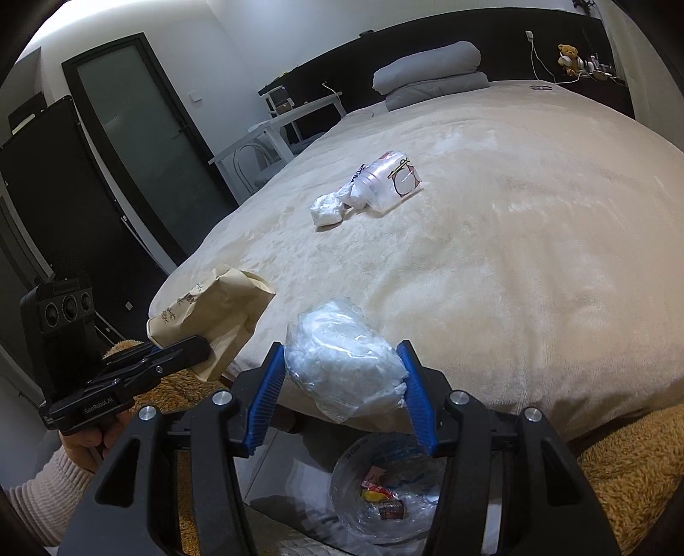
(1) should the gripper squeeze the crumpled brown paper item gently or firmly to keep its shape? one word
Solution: Gently
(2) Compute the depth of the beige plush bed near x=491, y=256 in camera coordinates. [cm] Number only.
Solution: 23.5
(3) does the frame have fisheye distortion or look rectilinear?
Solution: Strong fisheye distortion
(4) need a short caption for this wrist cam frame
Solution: Grippers picking up trash by a bed
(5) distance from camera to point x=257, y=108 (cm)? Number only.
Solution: 187.1
